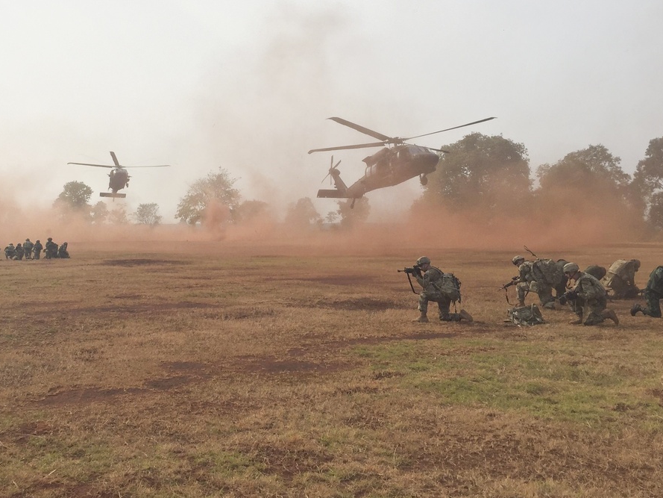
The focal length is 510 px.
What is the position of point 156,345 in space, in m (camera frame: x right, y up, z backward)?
(-3.42, -1.89, -10.04)

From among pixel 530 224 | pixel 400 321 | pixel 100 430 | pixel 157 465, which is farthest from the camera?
pixel 530 224

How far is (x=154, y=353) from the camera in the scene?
371 inches

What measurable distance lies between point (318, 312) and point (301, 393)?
6462 millimetres

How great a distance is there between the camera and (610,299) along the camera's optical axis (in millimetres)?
15281

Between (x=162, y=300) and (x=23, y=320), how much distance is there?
13.7 ft

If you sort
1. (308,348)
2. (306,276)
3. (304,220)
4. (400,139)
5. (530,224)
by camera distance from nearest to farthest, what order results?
(308,348) → (306,276) → (400,139) → (530,224) → (304,220)

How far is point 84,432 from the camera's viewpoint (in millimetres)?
5755

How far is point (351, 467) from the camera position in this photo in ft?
15.9

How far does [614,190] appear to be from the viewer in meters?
68.1

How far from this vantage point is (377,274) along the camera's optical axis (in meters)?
24.0

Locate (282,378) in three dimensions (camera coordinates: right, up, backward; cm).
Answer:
(-76, -200, -796)

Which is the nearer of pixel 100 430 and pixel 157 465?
pixel 157 465

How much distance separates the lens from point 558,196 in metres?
58.5

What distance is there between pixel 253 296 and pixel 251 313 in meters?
3.34

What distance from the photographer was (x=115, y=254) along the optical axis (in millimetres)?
39953

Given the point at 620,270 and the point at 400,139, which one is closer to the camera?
the point at 620,270

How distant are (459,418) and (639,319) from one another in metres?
8.57

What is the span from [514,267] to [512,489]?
2364 centimetres

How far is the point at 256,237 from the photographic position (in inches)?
2709

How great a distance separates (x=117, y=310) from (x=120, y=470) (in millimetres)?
10113

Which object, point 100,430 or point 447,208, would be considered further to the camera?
point 447,208

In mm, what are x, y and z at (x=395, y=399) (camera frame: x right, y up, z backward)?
(856, -2001, -6861)
